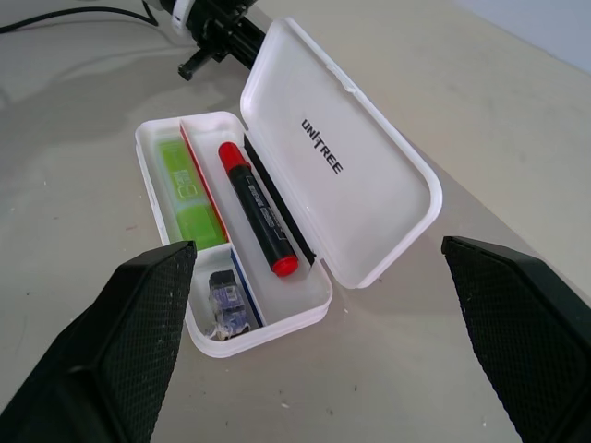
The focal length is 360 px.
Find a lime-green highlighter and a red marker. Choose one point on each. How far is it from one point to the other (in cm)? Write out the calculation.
Lime-green highlighter: at (198, 221), depth ~ 23.4 cm
Red marker: at (282, 258), depth ~ 22.1 cm
Difference across the image ~ 5.9 cm
Depth difference = 23.4 - 22.1 = 1.3 cm
Straight-line distance = sqrt(difference across the image**2 + depth difference**2) = sqrt(5.9**2 + 1.3**2) = 6.0 cm
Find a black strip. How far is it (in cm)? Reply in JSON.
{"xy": [270, 185], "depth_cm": 26.7}
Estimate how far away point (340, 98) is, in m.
0.212
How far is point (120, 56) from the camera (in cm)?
35.3
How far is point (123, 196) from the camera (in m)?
0.256
